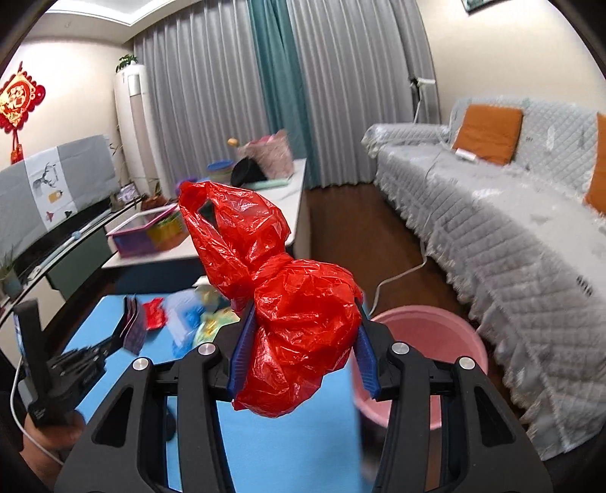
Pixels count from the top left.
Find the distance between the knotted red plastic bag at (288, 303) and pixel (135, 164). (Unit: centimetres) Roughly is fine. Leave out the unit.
231
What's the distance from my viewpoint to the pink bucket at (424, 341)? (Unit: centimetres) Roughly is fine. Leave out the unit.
41
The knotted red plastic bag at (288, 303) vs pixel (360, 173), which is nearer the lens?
knotted red plastic bag at (288, 303)
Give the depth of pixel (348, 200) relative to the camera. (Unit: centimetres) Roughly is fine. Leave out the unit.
185
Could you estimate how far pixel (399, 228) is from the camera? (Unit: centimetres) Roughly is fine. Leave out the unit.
130
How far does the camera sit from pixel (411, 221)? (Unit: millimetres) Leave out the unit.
1076
